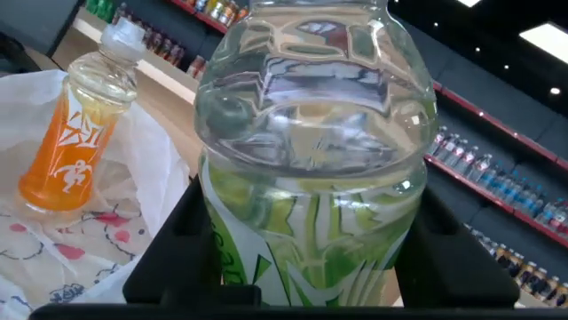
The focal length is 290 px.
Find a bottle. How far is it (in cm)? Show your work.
Pixel: (98, 97)
Edge pixels: (42, 220), (128, 21)
Span in pixels = sqrt((128 - 42)^2 + (220 - 21)^2) = 217 px
Real span: about 23.0 cm
Depth = focal length * real span / span in pixels = 290 * 23.0 / 217 = 30.7 cm
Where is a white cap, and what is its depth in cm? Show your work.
Pixel: (122, 36)
Edge pixels: (116, 54), (134, 24)
Span in pixels = sqrt((134 - 116)^2 + (54 - 24)^2) = 35 px
Real span: about 3.6 cm
Depth = focal length * real span / span in pixels = 290 * 3.6 / 35 = 29.8 cm
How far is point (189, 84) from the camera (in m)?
0.500
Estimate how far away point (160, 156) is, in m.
0.359
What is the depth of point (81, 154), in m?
0.303
